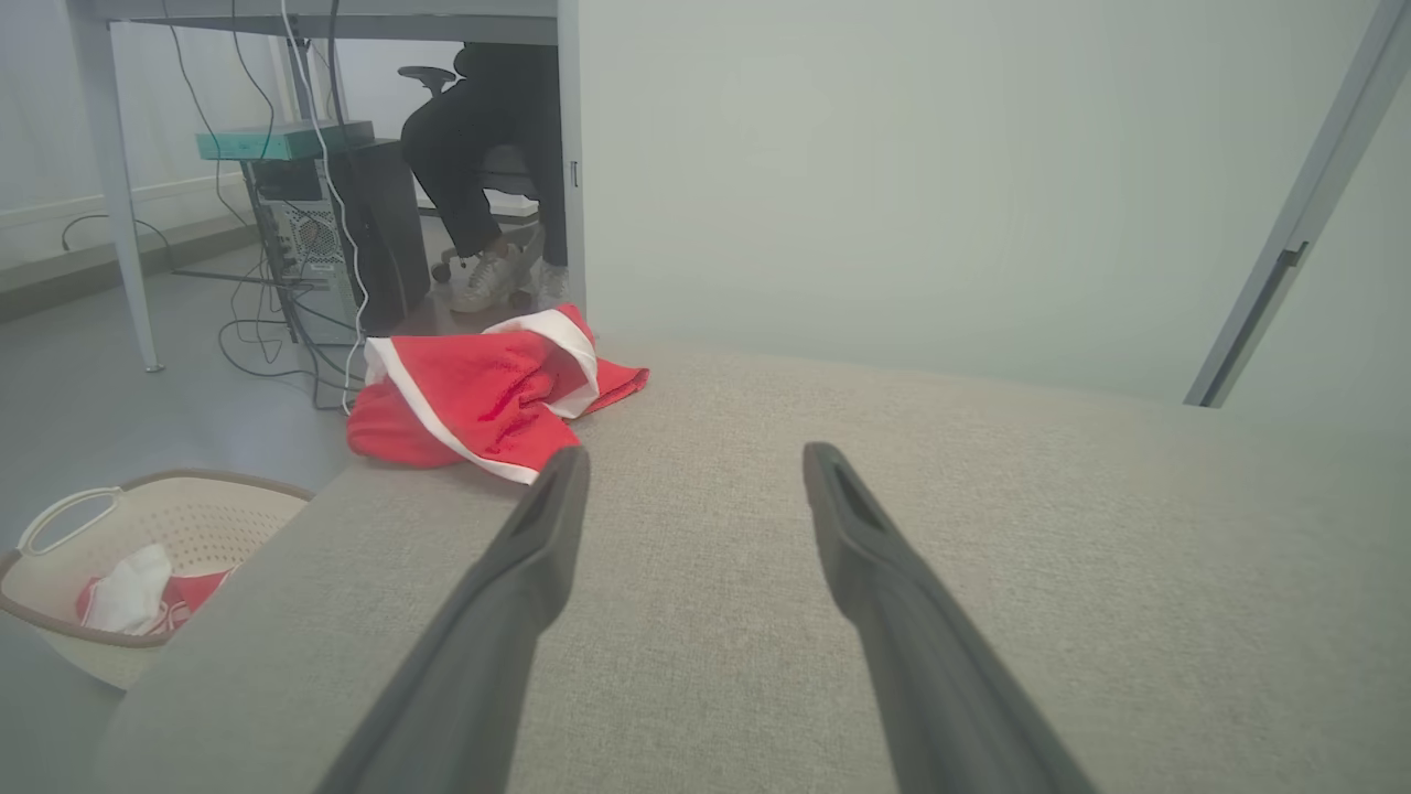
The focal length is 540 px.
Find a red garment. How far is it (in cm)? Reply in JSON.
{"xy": [467, 398], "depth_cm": 35.1}
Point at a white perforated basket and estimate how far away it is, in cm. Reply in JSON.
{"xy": [207, 514], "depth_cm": 69.7}
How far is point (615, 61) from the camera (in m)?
0.735
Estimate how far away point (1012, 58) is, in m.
0.662
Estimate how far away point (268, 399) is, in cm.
119.6
